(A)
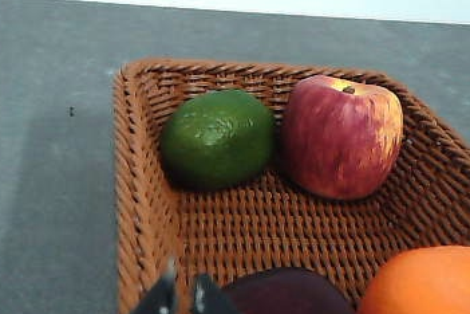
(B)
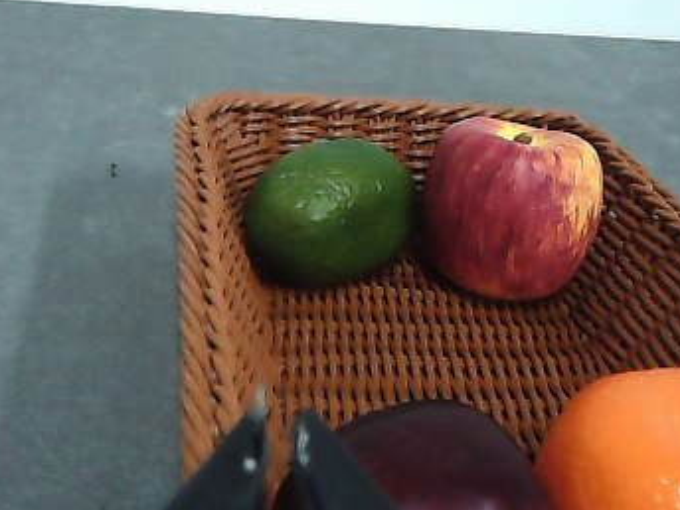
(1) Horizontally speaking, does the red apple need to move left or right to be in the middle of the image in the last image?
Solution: left
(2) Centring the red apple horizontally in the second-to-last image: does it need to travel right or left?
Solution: left
